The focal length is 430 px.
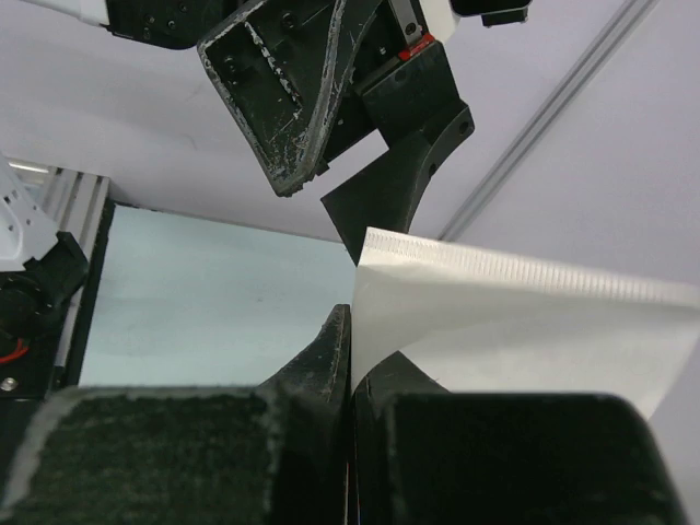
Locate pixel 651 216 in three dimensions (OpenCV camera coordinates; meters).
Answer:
(0.449, -0.074, 0.641)

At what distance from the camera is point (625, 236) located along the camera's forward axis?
67.3 centimetres

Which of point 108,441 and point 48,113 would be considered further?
point 48,113

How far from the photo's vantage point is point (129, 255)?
2.205 ft

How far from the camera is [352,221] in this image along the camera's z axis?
0.750ft

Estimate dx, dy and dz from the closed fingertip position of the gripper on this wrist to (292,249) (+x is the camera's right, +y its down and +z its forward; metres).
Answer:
(-0.120, -0.046, 0.690)

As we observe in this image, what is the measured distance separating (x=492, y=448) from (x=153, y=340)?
642mm

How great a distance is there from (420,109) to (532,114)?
27.81 inches

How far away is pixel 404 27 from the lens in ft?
0.692

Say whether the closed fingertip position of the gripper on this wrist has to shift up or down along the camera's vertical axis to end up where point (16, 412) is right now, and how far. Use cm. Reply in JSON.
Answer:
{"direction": "down", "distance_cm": 14.7}

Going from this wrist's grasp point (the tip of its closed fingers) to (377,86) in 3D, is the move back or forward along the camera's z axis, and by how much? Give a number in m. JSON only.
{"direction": "forward", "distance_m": 0.073}

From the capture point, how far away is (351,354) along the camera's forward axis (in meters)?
0.098

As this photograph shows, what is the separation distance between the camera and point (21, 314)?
18.21 inches

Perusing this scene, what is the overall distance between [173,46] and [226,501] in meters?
0.298

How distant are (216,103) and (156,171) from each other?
0.576ft

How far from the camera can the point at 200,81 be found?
664 mm

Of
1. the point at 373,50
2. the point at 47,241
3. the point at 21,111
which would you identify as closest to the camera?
the point at 373,50

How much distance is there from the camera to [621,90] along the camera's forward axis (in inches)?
28.05

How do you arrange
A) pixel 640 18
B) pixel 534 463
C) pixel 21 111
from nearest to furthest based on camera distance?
pixel 534 463 → pixel 21 111 → pixel 640 18

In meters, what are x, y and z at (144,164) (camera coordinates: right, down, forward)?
(-0.372, -0.178, 0.753)

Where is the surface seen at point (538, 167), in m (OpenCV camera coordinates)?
(0.363, -0.192, 0.841)

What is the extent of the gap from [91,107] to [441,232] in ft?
2.458

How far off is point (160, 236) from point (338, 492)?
0.739m

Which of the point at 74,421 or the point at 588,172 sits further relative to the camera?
the point at 588,172

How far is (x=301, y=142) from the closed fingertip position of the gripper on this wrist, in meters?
0.063

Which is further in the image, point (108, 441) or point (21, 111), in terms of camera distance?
point (21, 111)

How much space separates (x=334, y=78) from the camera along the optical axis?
161mm
